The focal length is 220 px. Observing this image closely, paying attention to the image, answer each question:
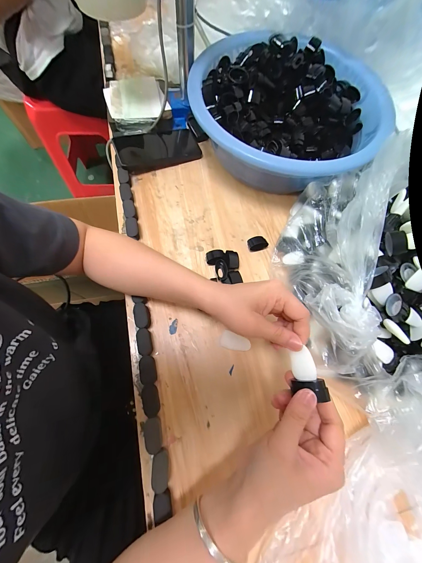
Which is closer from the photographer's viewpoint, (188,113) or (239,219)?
(239,219)

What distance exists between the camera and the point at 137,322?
30.7cm

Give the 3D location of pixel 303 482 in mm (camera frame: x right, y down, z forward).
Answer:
(73, 157, 169)

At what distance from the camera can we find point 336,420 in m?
0.20

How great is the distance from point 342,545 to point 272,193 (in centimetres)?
50.5

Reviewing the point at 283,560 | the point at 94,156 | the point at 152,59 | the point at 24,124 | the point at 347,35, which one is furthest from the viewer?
the point at 94,156

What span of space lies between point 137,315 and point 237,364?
16.0 cm

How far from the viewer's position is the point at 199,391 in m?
0.30

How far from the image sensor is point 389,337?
28.3cm

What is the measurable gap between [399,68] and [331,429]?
62.6cm

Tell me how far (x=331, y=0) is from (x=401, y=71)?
196 mm

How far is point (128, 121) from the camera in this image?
41.8 cm

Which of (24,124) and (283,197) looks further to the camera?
(24,124)

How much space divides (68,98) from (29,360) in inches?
33.95

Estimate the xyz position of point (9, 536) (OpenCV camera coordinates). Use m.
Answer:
(-0.168, 0.213, 0.181)

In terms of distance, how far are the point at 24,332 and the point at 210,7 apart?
0.74 meters

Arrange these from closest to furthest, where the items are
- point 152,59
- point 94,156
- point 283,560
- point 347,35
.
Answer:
point 283,560 → point 347,35 → point 152,59 → point 94,156

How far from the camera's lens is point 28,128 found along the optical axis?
1.10 meters

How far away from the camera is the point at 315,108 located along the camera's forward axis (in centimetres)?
42.4

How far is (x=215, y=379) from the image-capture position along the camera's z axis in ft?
1.00

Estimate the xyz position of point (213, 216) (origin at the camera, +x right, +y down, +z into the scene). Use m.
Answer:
(0.005, -0.120, 0.399)

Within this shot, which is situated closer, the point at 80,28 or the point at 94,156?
the point at 80,28

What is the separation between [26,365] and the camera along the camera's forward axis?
22.6cm
